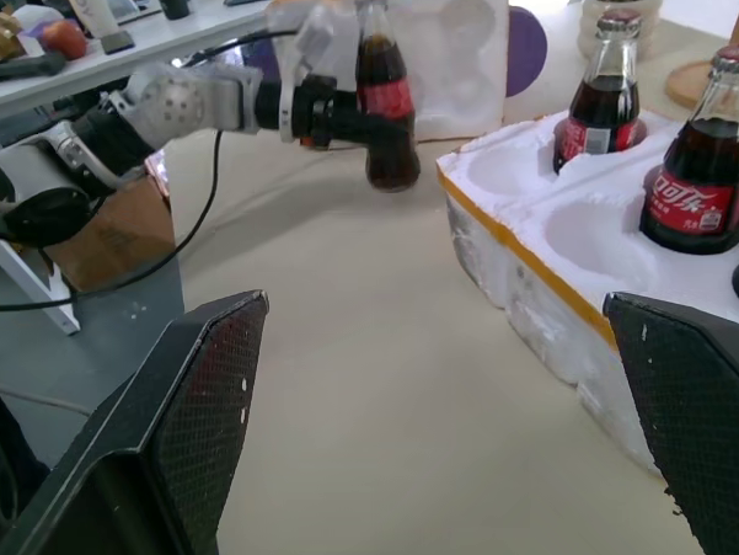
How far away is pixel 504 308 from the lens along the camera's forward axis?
356 millimetres

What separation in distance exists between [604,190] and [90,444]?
0.339m

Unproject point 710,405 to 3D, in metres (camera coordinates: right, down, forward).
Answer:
(0.049, 0.018, 0.069)

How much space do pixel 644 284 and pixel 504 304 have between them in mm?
92

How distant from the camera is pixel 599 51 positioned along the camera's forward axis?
325 mm

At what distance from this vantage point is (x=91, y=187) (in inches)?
16.57

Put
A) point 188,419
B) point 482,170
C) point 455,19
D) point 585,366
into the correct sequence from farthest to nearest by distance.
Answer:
point 455,19
point 482,170
point 585,366
point 188,419

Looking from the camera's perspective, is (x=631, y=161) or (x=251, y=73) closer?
(x=631, y=161)

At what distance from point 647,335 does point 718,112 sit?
0.809ft

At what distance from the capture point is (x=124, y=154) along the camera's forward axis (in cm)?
42.4

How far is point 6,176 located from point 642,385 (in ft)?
1.491

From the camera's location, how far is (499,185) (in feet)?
1.217

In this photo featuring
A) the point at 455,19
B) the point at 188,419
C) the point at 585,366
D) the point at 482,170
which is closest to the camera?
the point at 188,419

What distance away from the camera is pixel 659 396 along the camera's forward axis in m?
0.083

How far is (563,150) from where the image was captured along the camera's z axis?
369 millimetres

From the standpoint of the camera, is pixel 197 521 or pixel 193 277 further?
pixel 193 277

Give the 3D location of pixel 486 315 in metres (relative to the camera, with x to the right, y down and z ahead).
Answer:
(0.094, 0.031, 0.390)

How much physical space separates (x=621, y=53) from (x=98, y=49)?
1.320 meters

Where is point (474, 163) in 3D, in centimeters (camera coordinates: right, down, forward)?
(8.0, -8.8, 37.0)

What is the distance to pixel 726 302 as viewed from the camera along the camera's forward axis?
27.4cm

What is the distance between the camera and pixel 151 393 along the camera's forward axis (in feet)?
0.203

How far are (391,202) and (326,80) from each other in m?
0.138
